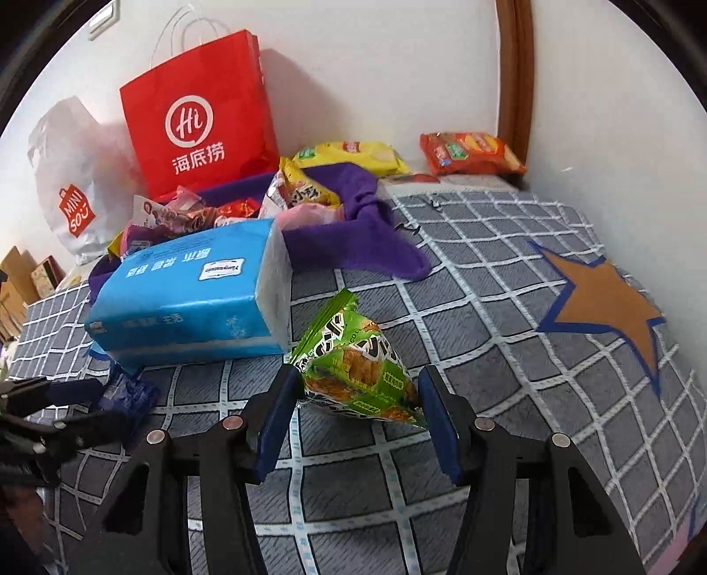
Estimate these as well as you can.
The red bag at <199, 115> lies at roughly 27.5 centimeters from the camera.
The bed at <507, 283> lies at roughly 19.3 centimeters from the camera.
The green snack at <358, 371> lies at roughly 9.8 centimeters from the camera.
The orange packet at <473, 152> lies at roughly 39.8 centimeters from the camera.
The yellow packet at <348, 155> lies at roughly 38.0 centimeters from the camera.
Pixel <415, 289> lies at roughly 19.7 centimeters from the camera.
